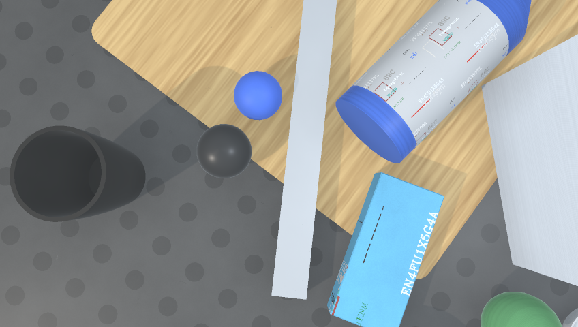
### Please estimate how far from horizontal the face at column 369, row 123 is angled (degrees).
90 degrees

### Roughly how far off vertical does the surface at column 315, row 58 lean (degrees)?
90 degrees

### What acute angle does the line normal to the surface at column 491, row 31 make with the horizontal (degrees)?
73 degrees

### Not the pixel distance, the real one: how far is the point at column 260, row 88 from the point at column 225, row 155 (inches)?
2 inches

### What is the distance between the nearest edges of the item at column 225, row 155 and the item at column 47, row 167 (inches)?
2 inches

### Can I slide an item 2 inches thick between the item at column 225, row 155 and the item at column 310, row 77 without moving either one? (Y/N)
N

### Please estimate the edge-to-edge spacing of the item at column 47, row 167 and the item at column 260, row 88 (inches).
4 inches

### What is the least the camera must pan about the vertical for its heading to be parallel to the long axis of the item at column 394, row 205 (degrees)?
21 degrees

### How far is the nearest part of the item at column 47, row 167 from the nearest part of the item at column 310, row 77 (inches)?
4 inches

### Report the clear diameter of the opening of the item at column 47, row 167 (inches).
2 inches

